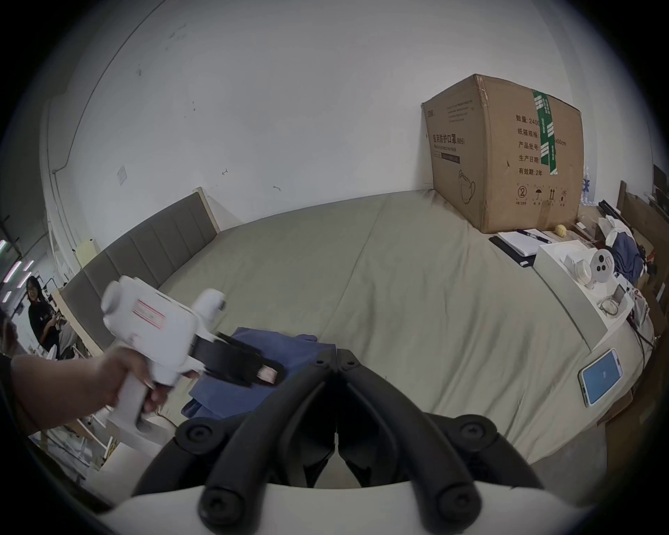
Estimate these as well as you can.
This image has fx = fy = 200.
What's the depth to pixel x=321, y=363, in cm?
9.2
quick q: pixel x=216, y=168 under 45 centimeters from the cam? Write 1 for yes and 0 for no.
0
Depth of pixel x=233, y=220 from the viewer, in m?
1.309
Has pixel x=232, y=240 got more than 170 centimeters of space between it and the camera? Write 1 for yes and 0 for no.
0
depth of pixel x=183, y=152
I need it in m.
1.020
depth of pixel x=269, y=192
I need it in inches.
45.8
